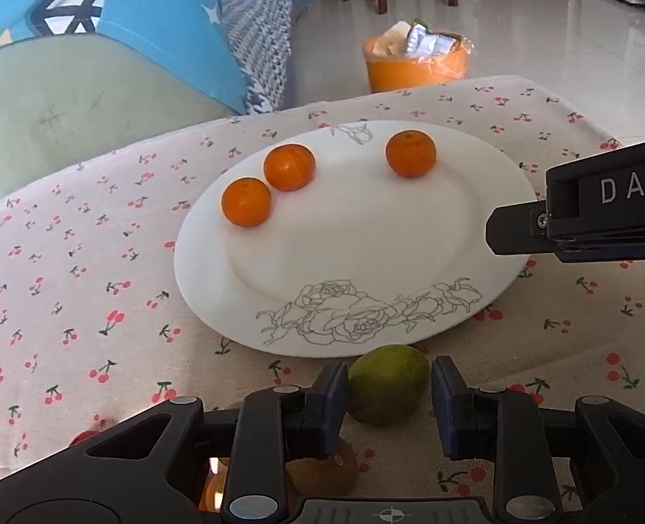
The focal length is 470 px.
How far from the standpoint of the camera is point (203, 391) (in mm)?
205

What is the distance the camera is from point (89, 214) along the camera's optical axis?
343 mm

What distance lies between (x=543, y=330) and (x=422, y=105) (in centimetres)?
24.8

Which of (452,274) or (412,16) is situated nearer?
(452,274)

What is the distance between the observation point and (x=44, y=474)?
0.213ft

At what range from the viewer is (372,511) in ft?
0.199

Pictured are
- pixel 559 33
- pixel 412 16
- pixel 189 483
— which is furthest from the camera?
pixel 412 16

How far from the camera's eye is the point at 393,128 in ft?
1.070

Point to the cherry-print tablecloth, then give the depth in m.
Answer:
[44, 298], 0.274 m

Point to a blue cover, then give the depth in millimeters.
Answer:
[95, 9], 313 millimeters

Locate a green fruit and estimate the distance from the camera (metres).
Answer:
(387, 391), 0.140 metres

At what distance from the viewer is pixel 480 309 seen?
0.628 ft

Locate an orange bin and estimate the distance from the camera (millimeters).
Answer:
[415, 66], 723 millimeters

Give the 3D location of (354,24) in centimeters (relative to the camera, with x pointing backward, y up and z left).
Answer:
(-184.5, 101.2, -11.0)

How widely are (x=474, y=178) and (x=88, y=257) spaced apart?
26.1 centimetres

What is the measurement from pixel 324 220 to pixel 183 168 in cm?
15.7

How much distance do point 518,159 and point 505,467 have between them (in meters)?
0.272

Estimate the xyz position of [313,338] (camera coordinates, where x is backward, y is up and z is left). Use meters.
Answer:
(-0.200, -0.032, 0.004)

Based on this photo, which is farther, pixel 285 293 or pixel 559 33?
pixel 559 33

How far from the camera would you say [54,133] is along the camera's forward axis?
1.238 feet

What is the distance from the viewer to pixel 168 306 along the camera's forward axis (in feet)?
0.818

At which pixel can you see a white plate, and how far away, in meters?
(367, 254), 0.248 meters

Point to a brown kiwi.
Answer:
(331, 468)
